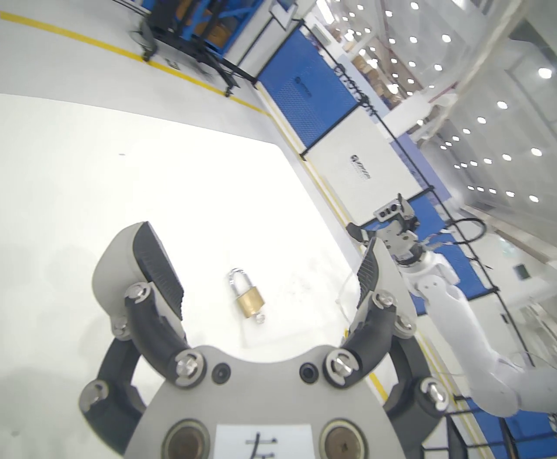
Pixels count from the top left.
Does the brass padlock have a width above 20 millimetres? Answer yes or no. Yes.
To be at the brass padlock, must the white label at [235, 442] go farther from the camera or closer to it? Farther.
